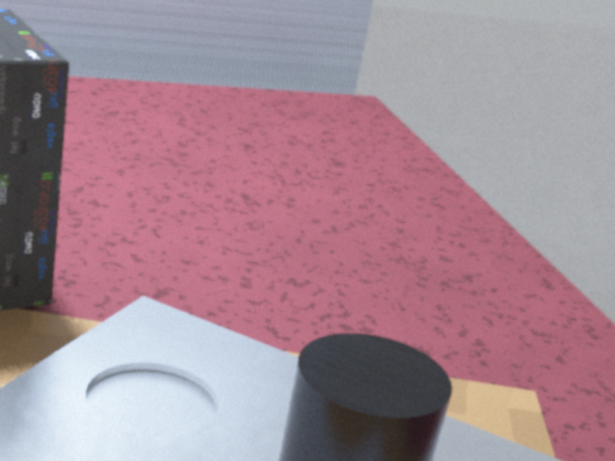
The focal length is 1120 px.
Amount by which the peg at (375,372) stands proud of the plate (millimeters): 54
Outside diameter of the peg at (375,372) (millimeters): 45
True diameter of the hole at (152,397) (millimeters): 46
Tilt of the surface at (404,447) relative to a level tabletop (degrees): 90
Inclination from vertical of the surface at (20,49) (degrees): 90
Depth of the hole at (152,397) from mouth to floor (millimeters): 3
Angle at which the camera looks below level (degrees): 24
